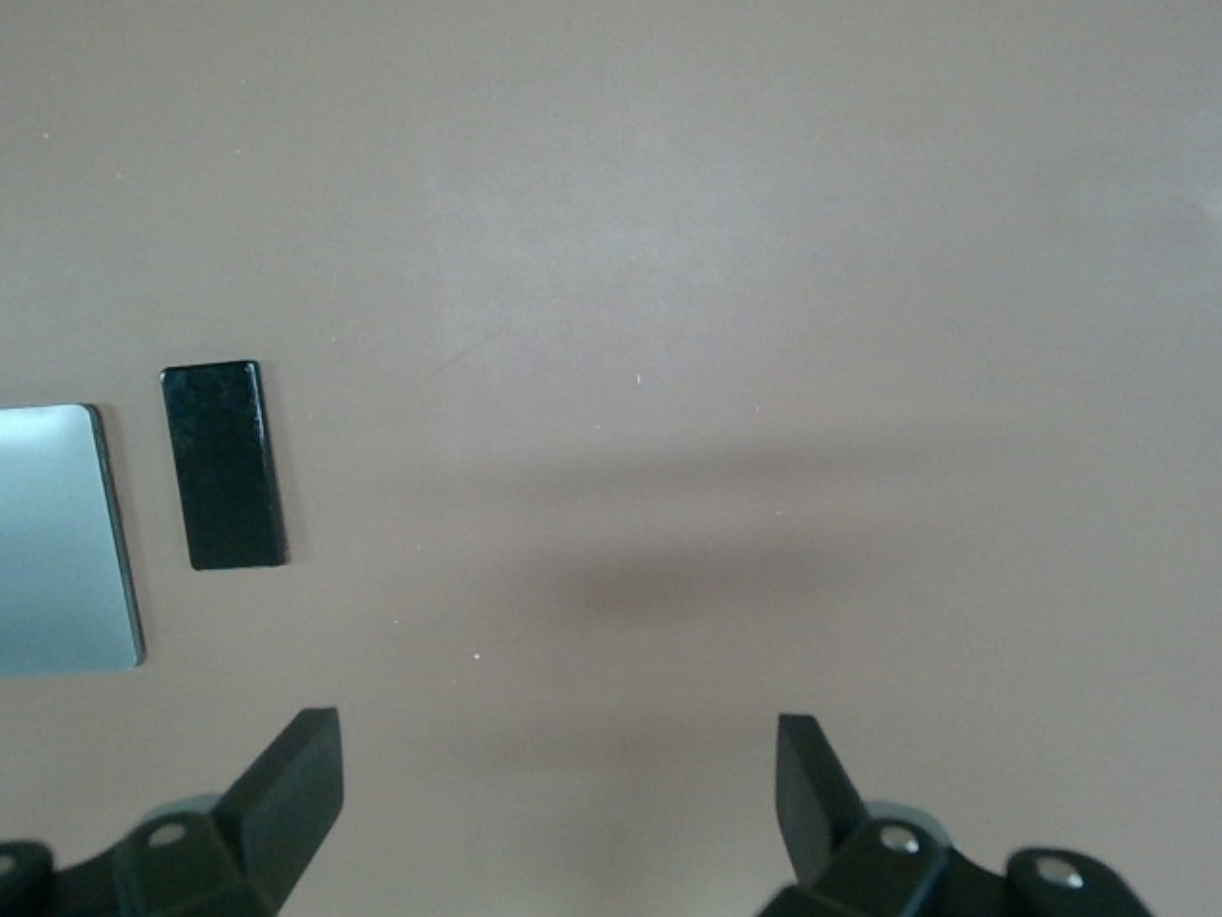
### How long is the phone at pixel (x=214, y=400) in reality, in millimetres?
About 156 millimetres.

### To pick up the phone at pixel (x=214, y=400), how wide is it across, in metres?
About 0.078 metres.

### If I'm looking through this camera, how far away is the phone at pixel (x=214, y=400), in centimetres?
About 55.1 centimetres.

